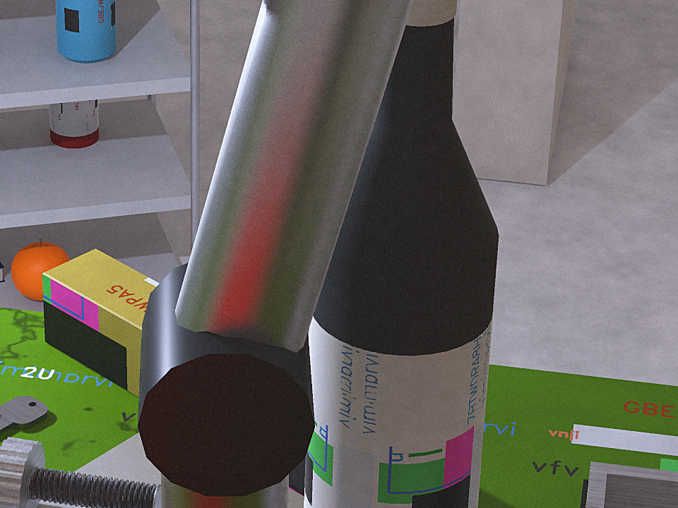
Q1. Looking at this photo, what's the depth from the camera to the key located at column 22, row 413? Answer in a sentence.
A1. The camera is 1099 mm from the key located at column 22, row 413.

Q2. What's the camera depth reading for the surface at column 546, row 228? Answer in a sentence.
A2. I'd estimate 2659 mm.

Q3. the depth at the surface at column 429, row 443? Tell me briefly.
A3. Approximately 909 mm.

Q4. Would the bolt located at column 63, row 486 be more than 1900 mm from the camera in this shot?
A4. No.

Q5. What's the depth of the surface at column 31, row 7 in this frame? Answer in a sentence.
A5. Its depth is about 2445 mm.

